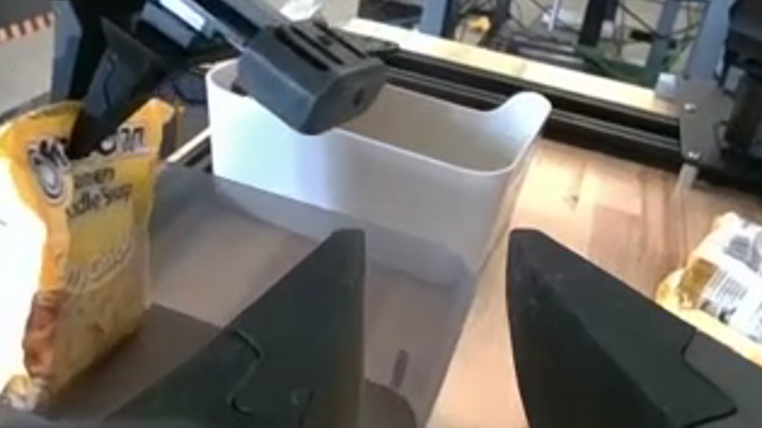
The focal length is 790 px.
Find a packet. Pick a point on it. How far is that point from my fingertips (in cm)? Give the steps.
Where the fingertips would meet: pixel (447, 269), depth ≈ 11.0 cm
Packet: pixel (56, 267), depth ≈ 28.3 cm
Forward = object depth - fingertip depth = 28.3 - 11.0 = 17.3 cm
Right of the fingertips ≈ -12.6 cm
Down from the fingertips ≈ 3.0 cm
Straight-line distance = √(forward² + right² + down²) = √(17.3² + (-12.6)² + 3.0²) = 21.6 cm
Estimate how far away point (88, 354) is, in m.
0.330
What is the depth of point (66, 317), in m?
0.302
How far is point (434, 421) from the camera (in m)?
0.361
